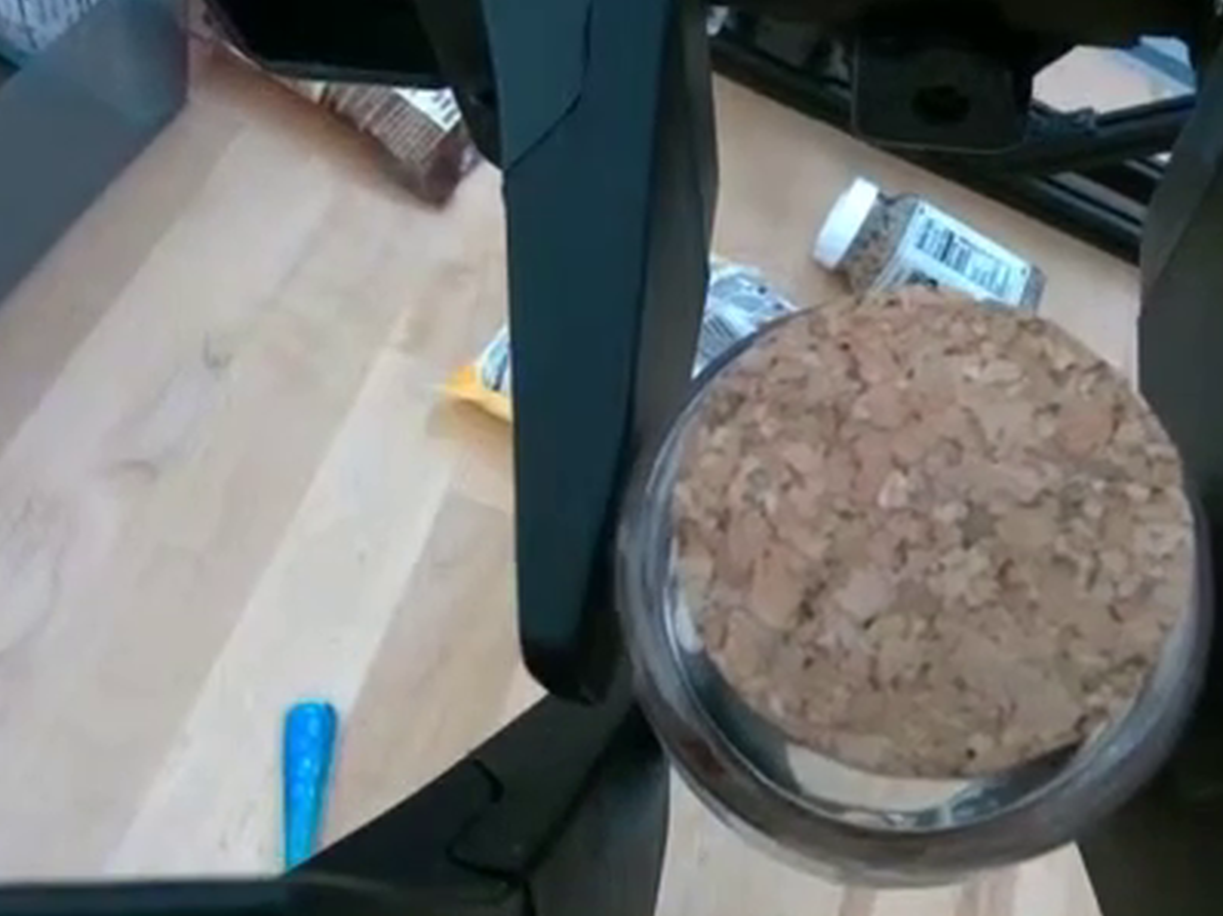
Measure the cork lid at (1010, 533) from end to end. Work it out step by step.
Real span: about 3.0 cm
Edge pixels: (674, 533), (1193, 533)
Span in pixels = 1193 - 674 = 519 px
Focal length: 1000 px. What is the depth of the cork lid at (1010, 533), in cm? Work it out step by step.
Distance from the camera = focal length * real span / span in pixels = 1000 * 3.0 / 519 = 5.8 cm
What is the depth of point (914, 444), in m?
0.060
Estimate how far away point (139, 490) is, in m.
0.343
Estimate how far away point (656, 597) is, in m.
0.064
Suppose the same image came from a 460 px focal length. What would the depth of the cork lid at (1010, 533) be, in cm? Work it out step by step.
Distance from the camera = focal length * real span / span in pixels = 460 * 3.0 / 519 = 2.7 cm
